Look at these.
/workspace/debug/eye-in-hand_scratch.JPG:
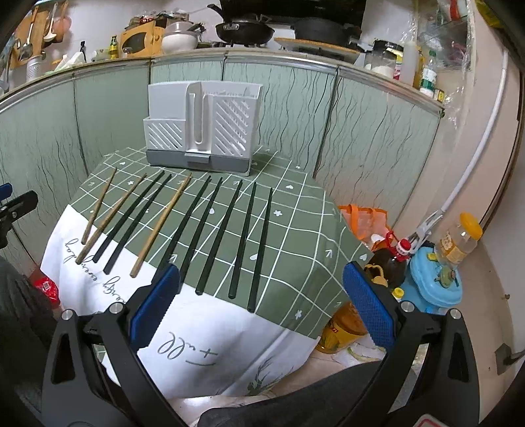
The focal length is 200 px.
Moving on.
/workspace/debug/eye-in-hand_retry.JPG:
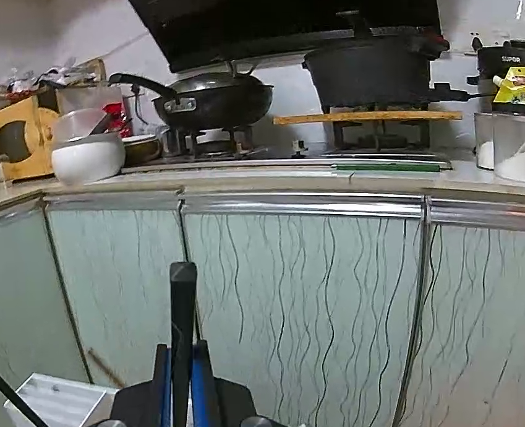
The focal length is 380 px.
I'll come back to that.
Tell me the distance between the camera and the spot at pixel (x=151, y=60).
About 132.4 cm.
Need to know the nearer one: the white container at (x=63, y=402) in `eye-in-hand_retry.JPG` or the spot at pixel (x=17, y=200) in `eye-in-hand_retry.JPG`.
The white container at (x=63, y=402) in `eye-in-hand_retry.JPG`.
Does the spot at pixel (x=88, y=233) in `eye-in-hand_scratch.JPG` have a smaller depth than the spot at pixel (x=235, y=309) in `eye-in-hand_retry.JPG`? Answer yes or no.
Yes.
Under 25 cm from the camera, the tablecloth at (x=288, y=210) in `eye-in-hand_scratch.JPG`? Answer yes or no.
No.
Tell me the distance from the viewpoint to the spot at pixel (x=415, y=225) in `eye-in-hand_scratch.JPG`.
About 62.3 cm.
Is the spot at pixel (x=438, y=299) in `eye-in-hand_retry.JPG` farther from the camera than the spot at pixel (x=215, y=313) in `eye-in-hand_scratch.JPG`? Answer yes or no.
Yes.
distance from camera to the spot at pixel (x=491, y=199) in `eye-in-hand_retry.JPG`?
About 49.3 cm.
